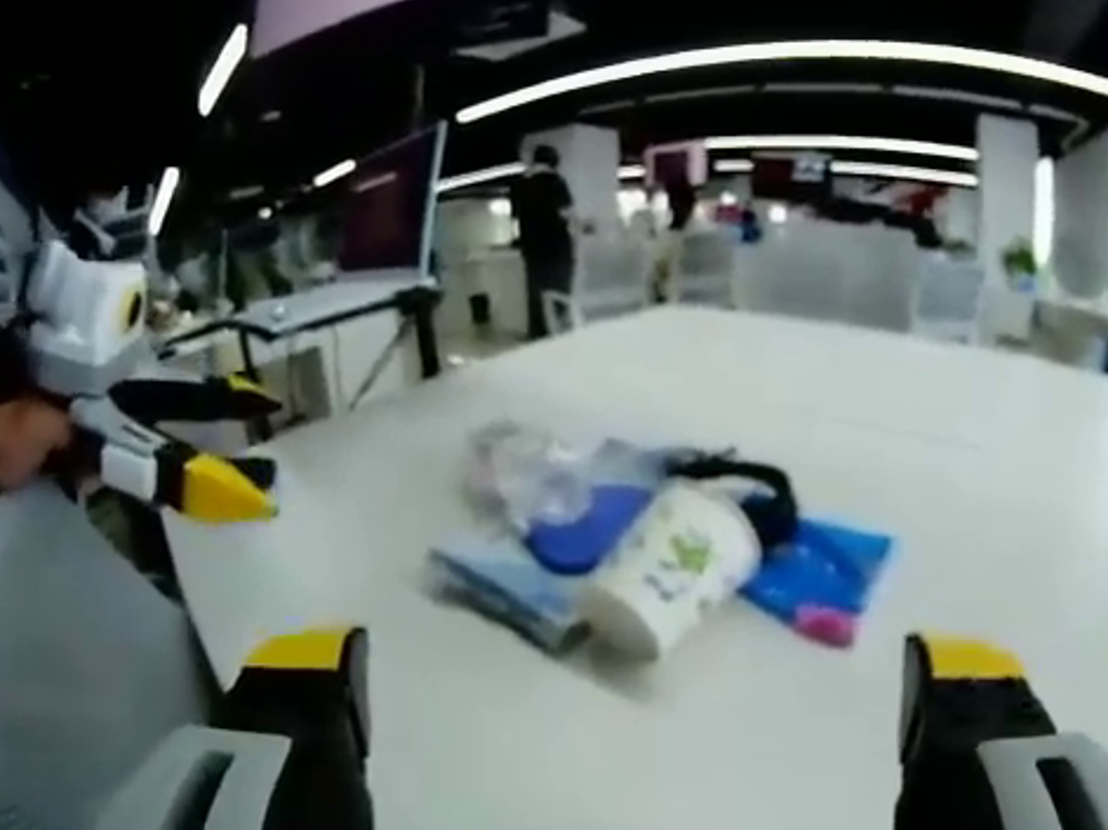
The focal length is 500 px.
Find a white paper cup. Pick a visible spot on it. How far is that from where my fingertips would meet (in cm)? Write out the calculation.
Where the fingertips would meet: at (668, 620), depth ≈ 12.8 cm
White paper cup: at (690, 551), depth ≈ 23.6 cm
Forward = object depth − fingertip depth = 23.6 − 12.8 = 10.8 cm
Right of the fingertips ≈ 2.0 cm
Down from the fingertips ≈ 1.0 cm
Straight-line distance = √(forward² + right² + down²) = √(10.8² + 2.0² + 1.0²) = 11.0 cm
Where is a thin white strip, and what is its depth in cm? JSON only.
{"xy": [779, 50], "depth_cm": 306.2}
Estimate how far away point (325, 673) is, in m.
0.07
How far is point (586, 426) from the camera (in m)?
0.53
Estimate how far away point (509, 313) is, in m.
4.54
